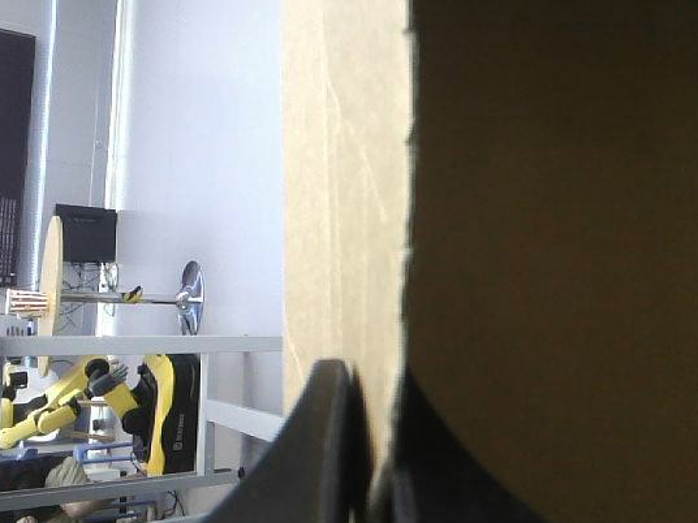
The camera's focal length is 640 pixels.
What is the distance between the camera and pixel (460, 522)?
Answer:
Roughly 6.9 centimetres.
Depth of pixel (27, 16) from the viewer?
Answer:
About 372.5 centimetres from the camera.
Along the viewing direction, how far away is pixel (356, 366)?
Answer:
About 10.4 centimetres from the camera.
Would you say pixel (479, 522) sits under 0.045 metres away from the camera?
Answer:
No
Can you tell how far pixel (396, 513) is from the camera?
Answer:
Pixel (396, 513) sits about 7.2 centimetres away.
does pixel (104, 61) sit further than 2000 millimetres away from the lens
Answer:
Yes
